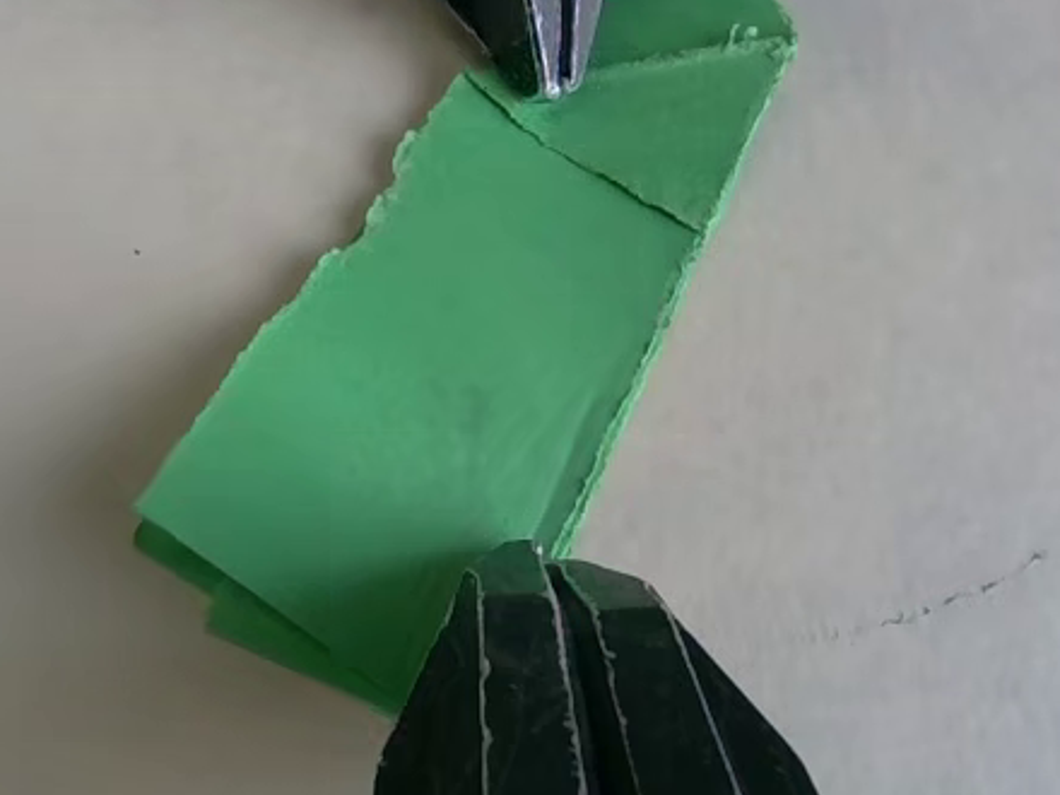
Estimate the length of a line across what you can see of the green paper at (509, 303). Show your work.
Real span ≈ 4.2 cm
Opposite edges: (377, 202), (631, 397)
Span in the image = √((631 − 377)² + (397 − 202)²) = 320 px
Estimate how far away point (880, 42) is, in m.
0.142
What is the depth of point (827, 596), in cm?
11.4
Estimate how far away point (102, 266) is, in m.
0.116
